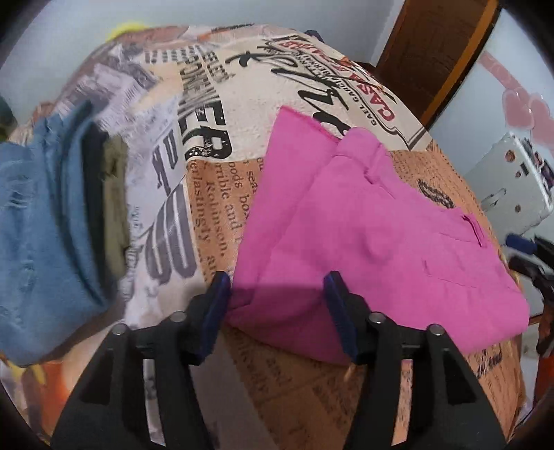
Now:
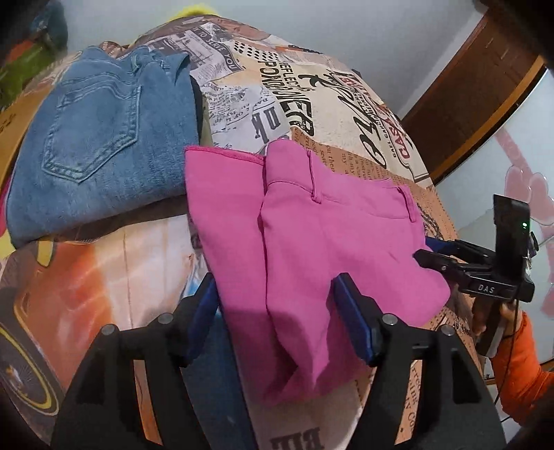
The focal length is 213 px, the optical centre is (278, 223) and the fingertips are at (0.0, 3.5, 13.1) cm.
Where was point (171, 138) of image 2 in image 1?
[55, 262]
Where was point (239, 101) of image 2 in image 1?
[150, 130]
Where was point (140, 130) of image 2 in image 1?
[36, 258]
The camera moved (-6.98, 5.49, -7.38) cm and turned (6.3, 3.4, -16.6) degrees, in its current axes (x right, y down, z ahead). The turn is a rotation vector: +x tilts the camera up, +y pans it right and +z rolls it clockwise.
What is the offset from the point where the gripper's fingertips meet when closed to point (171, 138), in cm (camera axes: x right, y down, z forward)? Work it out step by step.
Match in image 1: (55, 262)
Lens distortion: too large to triangulate
Depth by eye ≈ 14.3 cm
Right of the camera ≈ -8.4 cm
Down from the camera ≈ -6.7 cm
Offset = (right, down, depth) - fingertips = (-8.4, -6.7, 14.3) - (0.0, 3.5, 13.1) = (-8.4, -10.2, 1.2) cm
Between the fingers? no
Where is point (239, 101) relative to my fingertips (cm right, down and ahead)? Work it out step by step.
Match in image 1: (150, 130)
Lens distortion: too large to triangulate
Depth by eye ≈ 27.7 cm
Right of the camera ≈ -5.9 cm
Down from the camera ≈ -18.1 cm
Offset = (right, down, depth) - fingertips = (-5.9, -18.1, 27.7) - (0.0, 3.5, 13.1) = (-5.9, -21.6, 14.6) cm
Between the fingers? no
